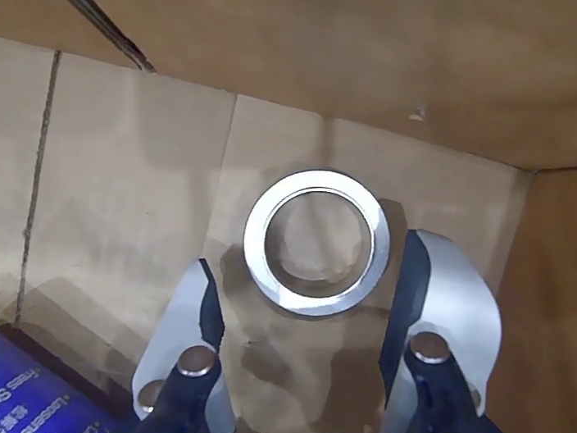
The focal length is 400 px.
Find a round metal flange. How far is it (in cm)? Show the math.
Location: (293, 186)
Edges: (265, 191), (368, 294)
Size in the image = √((368 − 265)² + (294 − 191)²) = 146 px
Physical size ≈ 5.3 cm
Depth = focal length × physical size ÷ size in the image = 400 × 5.3 ÷ 146 = 14.5 cm
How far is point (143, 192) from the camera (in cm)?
14.9
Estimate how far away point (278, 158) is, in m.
0.156
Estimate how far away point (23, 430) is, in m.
0.114
